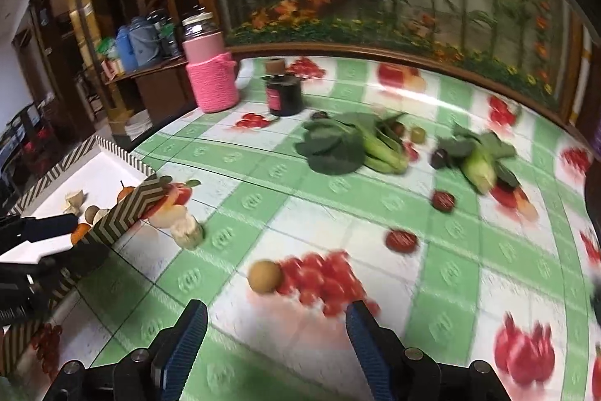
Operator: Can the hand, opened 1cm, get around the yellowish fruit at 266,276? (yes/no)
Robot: No.
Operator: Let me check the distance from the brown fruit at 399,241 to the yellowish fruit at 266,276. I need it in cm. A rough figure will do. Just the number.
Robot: 11
